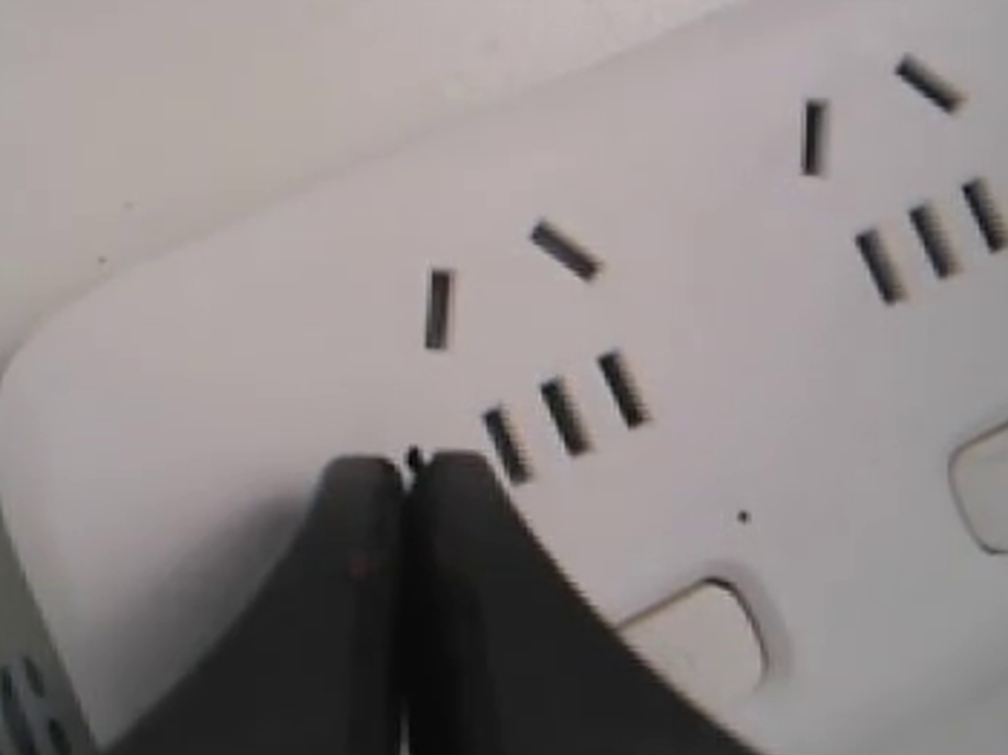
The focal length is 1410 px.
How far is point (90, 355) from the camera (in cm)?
12.9
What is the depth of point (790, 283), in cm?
14.0
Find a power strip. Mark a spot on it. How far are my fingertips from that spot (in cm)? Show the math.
Where the fingertips would meet: pixel (409, 619), depth ~ 12.0 cm
Power strip: pixel (859, 318), depth ~ 14.1 cm
Ahead = object depth - fingertip depth = 14.1 - 12.0 = 2.1 cm
Right of the fingertips ~ 4.5 cm
Down from the fingertips ~ -2.4 cm
Distance = sqrt(ahead**2 + right**2 + down**2) = sqrt(2.1**2 + 4.5**2 + (-2.4)**2) = 5.5 cm
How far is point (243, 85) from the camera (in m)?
0.159
